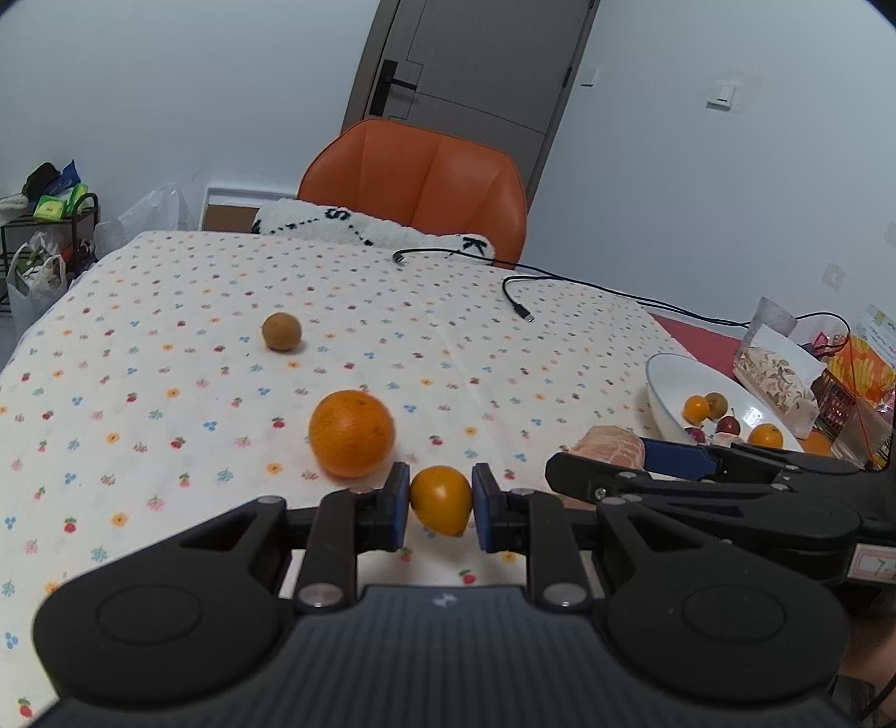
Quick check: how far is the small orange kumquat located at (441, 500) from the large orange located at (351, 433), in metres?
Around 0.064 m.

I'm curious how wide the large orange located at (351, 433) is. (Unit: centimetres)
Around 4.1 cm.

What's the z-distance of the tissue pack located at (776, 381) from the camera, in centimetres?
Around 43.5 cm.

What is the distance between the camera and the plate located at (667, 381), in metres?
Around 0.346 m.

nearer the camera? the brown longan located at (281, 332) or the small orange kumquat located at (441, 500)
The small orange kumquat.

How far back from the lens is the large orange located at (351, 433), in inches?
Around 7.0 in.

